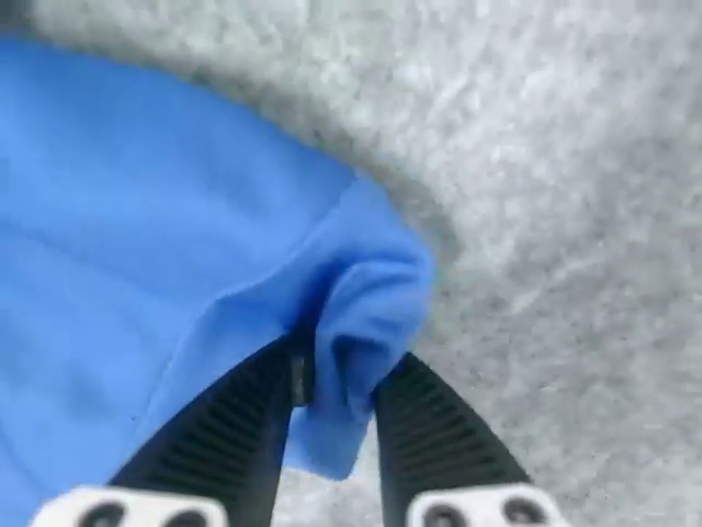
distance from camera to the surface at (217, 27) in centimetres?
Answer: It's 10.4 centimetres away.
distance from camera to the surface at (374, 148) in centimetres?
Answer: It's 11.0 centimetres away.
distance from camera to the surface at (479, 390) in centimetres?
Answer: It's 13.6 centimetres away.
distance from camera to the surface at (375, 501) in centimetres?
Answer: It's 15.3 centimetres away.
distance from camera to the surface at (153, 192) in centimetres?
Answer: It's 11.0 centimetres away.
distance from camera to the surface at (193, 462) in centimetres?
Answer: It's 8.5 centimetres away.
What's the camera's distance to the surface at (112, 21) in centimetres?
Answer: Estimated at 10.6 centimetres.
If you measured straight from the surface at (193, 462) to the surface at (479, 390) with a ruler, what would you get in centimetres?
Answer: Somewhere around 8.0 centimetres.
